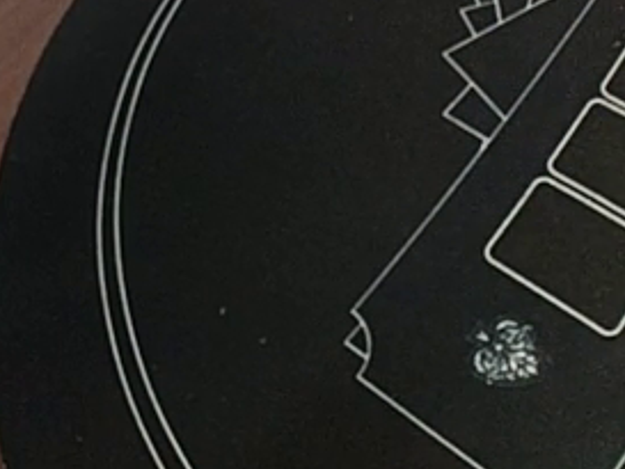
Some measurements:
[request] Tell me the distance between the camera and the surface at (58, 53). I need it in cm.
[reply] 29.9
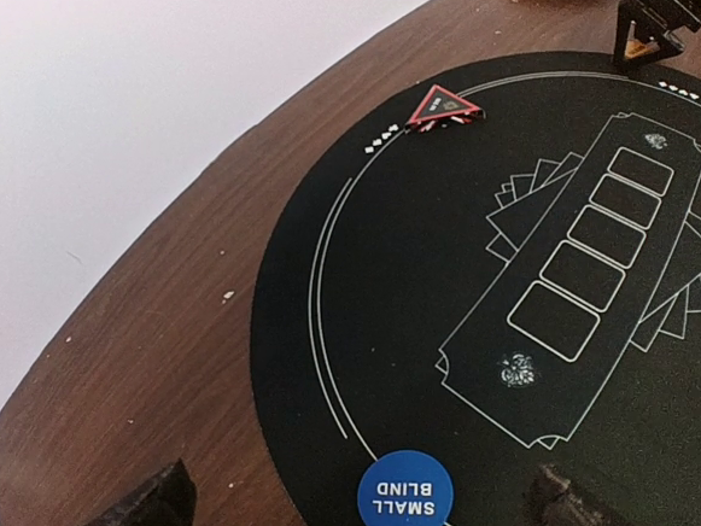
[request] Tell me the distance between the camera and the surface at (255, 31). I need it in cm.
[reply] 39.7
